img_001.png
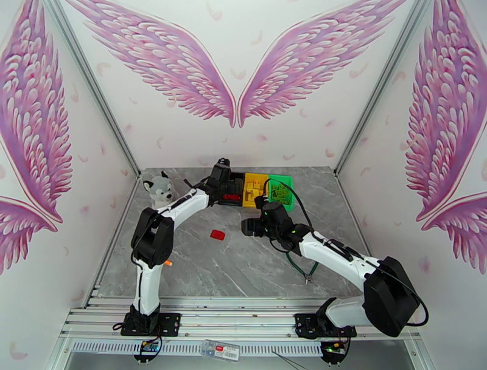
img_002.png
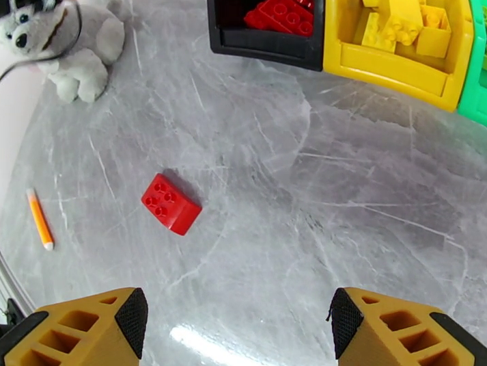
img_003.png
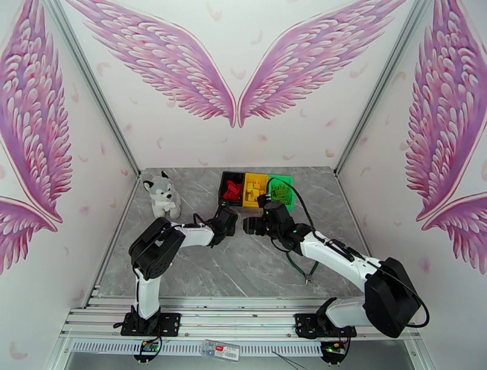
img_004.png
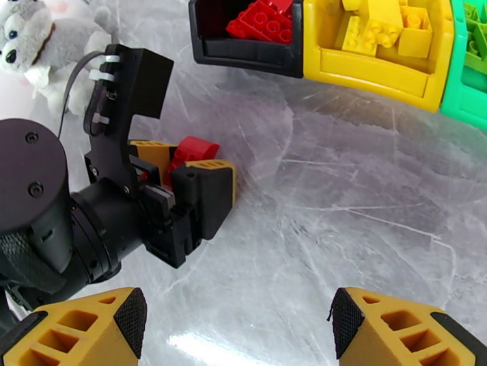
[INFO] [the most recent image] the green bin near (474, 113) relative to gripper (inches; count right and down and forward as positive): [7, -2, 4]
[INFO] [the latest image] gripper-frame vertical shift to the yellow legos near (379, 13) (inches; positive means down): -4
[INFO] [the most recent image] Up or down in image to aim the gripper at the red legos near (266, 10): up
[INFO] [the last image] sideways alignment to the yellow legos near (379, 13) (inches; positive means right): 5
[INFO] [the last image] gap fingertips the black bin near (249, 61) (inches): 9
